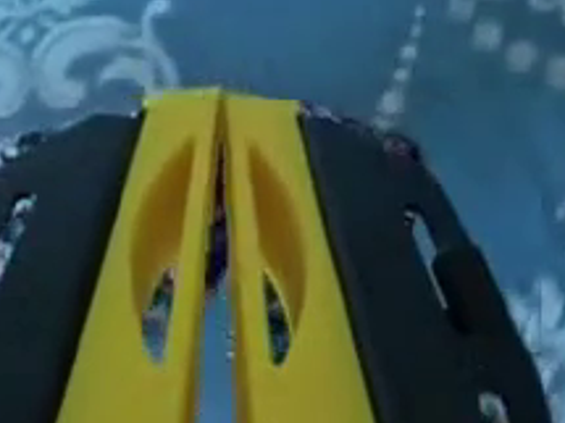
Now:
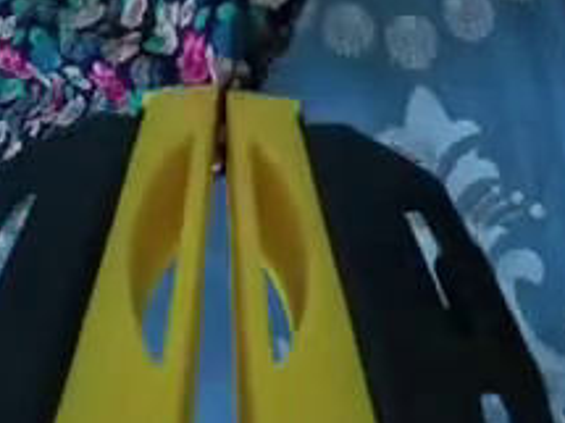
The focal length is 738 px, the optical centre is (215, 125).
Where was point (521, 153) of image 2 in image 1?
out of view
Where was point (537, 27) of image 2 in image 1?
out of view
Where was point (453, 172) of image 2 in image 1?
out of view
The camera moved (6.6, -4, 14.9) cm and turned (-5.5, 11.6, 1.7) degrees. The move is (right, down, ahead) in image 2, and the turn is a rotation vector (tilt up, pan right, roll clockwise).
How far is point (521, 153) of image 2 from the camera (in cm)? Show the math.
Same point in image 1: out of view, so can't triangulate
Depth ≈ 29.8 cm
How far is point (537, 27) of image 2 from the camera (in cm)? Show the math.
Same point in image 1: out of view, so can't triangulate
Depth ≈ 29.7 cm
